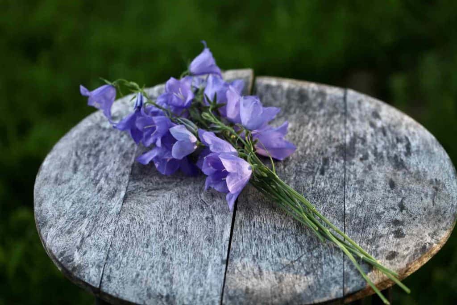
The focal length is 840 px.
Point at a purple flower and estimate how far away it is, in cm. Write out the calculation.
Location: (223, 167)
Edges: (201, 129), (237, 196)
Size in the image = √((237 − 201)² + (196 − 129)²) = 76 px
True size ≈ 5.3 cm
Distance = focal length × true size ÷ size in the image = 840 × 5.3 ÷ 76 = 58.6 cm
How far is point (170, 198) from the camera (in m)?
0.611
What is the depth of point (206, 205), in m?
0.605
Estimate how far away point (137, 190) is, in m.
0.625
